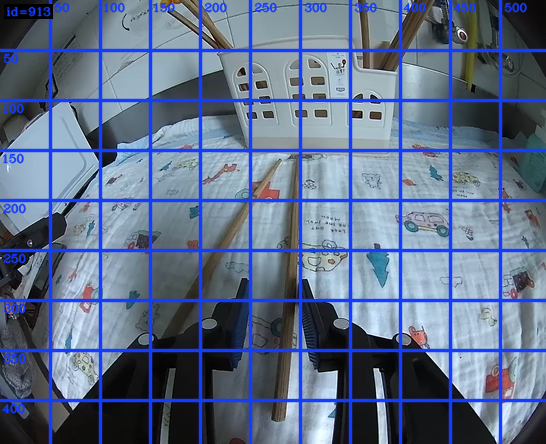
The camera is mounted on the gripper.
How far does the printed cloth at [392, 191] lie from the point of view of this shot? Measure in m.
0.177 m
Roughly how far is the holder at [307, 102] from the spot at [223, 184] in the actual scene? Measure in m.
0.130 m
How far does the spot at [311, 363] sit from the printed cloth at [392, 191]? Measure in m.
0.166 m
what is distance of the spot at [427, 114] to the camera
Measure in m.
0.264 m
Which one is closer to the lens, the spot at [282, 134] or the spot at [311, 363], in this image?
The spot at [311, 363]
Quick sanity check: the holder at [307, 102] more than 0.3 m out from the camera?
No
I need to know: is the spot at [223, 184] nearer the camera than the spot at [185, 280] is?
No
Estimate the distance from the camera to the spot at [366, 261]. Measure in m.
0.135 m
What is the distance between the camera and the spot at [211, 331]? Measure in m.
0.069 m
